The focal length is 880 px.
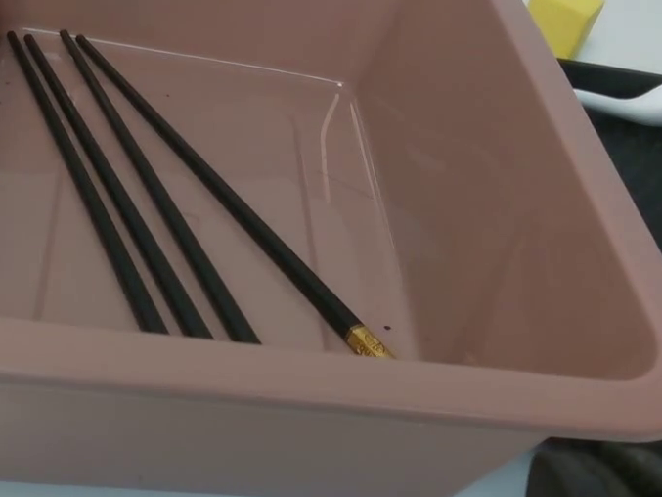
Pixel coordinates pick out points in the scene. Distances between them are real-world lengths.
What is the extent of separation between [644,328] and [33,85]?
256 mm

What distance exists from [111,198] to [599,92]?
0.962ft

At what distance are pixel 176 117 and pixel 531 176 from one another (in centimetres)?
16.1

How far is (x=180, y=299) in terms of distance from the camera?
294 mm

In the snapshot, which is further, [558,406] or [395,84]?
[395,84]

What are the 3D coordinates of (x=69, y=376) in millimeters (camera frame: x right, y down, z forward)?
(-49, 24, 163)

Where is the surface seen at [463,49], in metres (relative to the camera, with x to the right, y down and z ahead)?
(0.050, -0.076, 0.351)

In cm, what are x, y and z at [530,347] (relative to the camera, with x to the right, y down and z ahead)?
(5.8, 2.9, 26.4)

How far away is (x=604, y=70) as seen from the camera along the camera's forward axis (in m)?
0.50

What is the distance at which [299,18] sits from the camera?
41.4 cm

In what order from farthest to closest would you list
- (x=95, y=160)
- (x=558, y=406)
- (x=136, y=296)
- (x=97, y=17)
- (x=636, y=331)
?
(x=97, y=17)
(x=95, y=160)
(x=136, y=296)
(x=636, y=331)
(x=558, y=406)

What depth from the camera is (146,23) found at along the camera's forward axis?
401mm

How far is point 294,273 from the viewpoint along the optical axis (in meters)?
0.32

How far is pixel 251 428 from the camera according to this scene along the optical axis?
20.7cm

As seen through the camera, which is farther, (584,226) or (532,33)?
(532,33)

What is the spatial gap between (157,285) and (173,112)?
106mm

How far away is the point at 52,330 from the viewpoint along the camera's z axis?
167 millimetres

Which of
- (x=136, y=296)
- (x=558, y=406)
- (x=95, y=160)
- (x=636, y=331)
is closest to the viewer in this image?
(x=558, y=406)

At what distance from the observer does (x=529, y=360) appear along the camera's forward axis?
0.26m

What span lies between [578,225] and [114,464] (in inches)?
5.75

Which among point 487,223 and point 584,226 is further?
point 487,223

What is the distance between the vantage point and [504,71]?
32.1cm

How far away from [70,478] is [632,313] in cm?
15.3
